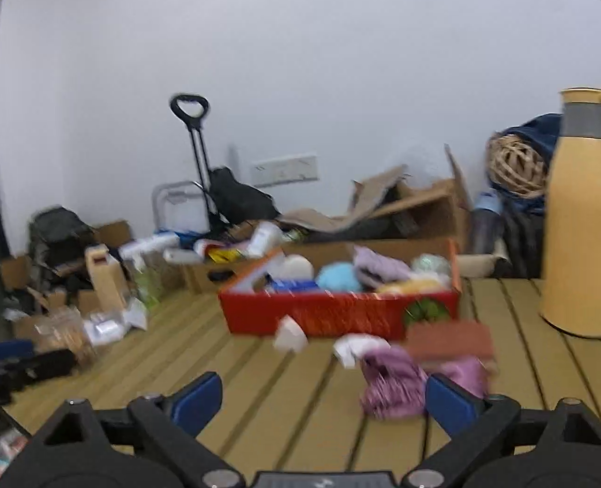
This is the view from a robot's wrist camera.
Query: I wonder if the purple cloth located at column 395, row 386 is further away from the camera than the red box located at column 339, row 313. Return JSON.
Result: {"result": false}
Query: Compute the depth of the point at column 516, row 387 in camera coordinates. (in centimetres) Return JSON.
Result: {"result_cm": 27.7}
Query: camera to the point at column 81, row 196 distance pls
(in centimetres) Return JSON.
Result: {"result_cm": 162.9}
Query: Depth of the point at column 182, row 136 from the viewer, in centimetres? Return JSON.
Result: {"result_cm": 134.8}
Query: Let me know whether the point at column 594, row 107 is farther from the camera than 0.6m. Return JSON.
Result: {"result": false}
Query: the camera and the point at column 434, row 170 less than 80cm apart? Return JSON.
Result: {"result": false}
